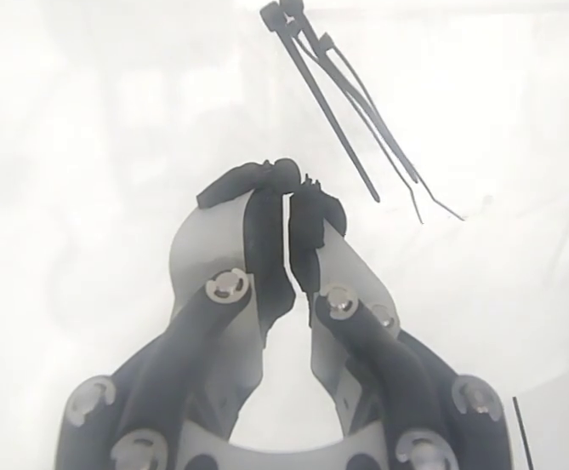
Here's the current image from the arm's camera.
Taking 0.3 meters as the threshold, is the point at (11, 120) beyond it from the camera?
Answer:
no
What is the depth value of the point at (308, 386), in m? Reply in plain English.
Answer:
The camera depth at the point at (308, 386) is 0.290 meters.
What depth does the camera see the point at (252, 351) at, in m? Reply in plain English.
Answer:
Judging by eye, the point at (252, 351) is 0.097 meters from the camera.
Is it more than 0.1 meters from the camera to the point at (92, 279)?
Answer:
yes
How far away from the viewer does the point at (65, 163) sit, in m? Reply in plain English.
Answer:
The camera is separated from the point at (65, 163) by 0.172 meters.
